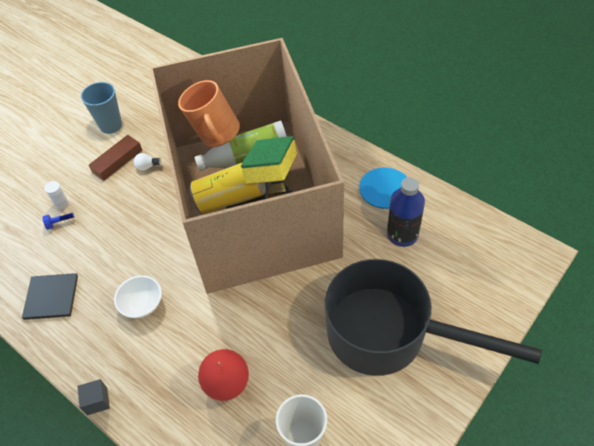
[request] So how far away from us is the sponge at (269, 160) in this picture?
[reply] Looks like 101.0 cm.
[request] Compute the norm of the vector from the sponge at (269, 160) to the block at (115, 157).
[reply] Around 45.1 cm, point to point.
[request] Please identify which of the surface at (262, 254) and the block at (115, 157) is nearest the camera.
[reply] The surface at (262, 254) is closer.
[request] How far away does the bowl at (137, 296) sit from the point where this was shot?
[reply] Roughly 113.3 cm.
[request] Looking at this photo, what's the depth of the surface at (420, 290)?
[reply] Looks like 103.1 cm.
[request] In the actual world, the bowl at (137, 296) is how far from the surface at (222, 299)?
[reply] Straight line: 15.5 cm.
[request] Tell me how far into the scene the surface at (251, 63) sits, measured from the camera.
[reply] The camera is 122.6 cm from the surface at (251, 63).
